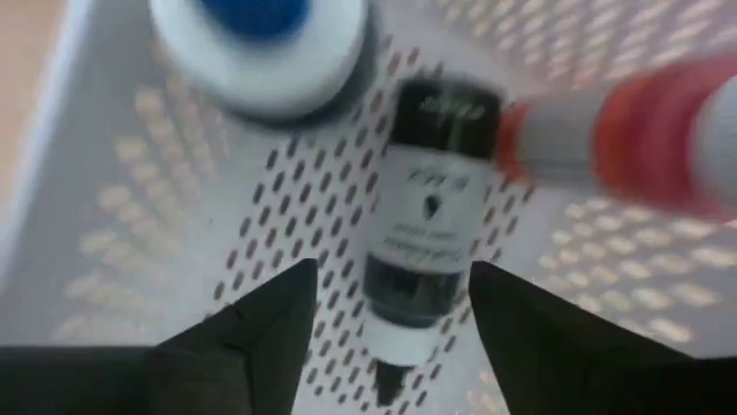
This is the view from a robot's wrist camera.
lateral correction for the white label at pixel (454, 176)	Right
claw tip to the white cap at pixel (400, 345) distance	1.6 in
the white label at pixel (454, 176) depth estimate	4.8 in
